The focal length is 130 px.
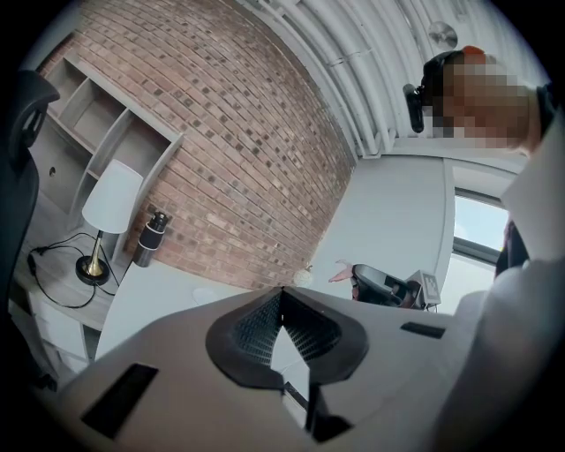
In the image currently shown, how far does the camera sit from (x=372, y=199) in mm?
1300

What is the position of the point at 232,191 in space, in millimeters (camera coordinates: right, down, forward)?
(-271, -186, 720)

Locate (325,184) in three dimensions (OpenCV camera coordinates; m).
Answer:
(0.430, -0.376, 1.221)

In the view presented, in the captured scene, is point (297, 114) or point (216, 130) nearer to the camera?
point (216, 130)

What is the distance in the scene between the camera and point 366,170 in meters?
1.48

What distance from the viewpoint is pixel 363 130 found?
41.80 inches

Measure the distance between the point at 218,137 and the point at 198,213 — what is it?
41.6 centimetres

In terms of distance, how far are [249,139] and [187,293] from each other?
0.88 meters

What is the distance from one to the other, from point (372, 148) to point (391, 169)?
1.351 ft

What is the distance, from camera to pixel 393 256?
0.97 meters

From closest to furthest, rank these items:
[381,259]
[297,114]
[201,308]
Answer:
[201,308] < [297,114] < [381,259]

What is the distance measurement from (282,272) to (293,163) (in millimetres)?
903

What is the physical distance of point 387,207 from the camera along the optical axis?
3.868 ft

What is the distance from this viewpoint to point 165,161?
0.43 metres

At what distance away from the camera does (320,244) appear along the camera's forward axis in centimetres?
138.0

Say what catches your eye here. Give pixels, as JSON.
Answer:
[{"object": "shrimp", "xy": [340, 274]}]

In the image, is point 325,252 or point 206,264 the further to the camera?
point 325,252

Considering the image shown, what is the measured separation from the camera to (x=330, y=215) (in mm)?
1398
